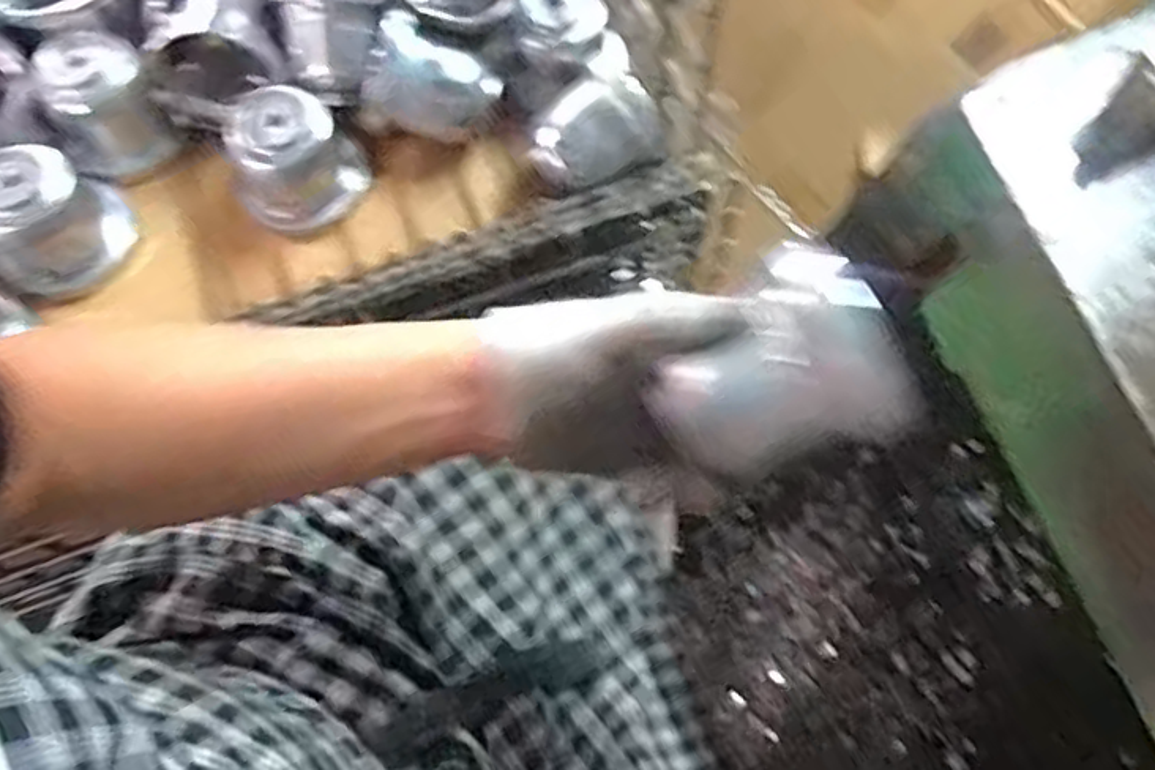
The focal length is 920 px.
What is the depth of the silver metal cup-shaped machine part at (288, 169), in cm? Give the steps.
Endpoints: (239, 97), (341, 219)
True size ≈ 11.0 cm
Size in the image = √((341 - 239)² + (219 - 97)²) = 159 px
Distance = focal length · true size / size in the image = 920 · 11.0 / 159 = 63.6 cm
